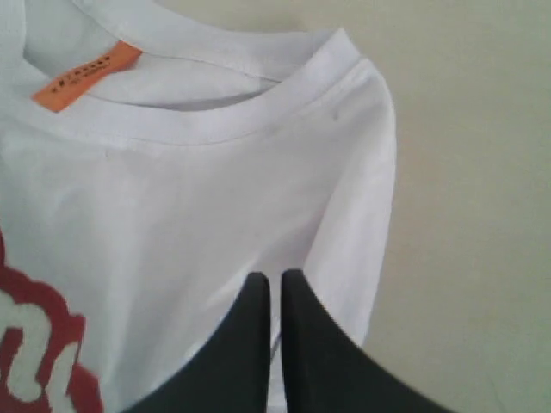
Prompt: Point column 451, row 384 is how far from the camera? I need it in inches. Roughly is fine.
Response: I'd estimate 7 in.

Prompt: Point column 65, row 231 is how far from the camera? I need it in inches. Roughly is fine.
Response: I'd estimate 8 in.

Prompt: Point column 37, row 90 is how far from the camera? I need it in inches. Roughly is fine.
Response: I'd estimate 9 in.

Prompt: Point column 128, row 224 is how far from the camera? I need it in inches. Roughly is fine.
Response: I'd estimate 8 in.

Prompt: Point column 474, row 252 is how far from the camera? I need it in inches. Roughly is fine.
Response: I'd estimate 8 in.

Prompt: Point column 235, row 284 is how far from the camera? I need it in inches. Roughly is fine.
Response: I'd estimate 8 in.

